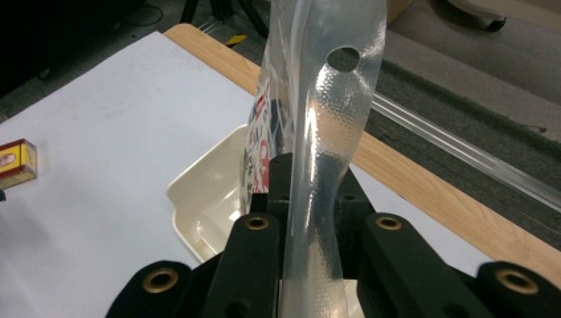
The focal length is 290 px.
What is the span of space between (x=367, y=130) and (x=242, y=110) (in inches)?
32.34

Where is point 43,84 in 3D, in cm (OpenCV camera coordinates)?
(-112.2, -35.2, 135.1)

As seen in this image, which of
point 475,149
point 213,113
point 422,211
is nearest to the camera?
point 422,211

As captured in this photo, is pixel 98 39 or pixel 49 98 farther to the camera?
pixel 98 39

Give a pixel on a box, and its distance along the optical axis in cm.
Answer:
(16, 162), 39.1 cm

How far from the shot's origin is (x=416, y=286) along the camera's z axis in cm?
5.0

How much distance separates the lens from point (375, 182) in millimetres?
386

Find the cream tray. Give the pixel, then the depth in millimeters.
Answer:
(204, 199), 349 millimeters

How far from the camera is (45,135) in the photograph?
0.441 metres

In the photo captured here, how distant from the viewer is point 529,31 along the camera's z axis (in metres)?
1.387

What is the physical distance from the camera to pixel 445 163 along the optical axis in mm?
1071

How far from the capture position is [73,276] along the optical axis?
0.338m

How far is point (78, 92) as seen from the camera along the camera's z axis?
48.5 centimetres

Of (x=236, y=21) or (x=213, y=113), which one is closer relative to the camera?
(x=213, y=113)

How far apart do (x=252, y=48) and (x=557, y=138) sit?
1.341 m

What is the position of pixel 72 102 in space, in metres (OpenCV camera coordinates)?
(-0.345, -0.093, 0.473)

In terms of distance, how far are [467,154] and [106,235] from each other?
3.846ft

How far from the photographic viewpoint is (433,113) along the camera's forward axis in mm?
1177

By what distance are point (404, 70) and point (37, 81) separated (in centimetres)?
171.8
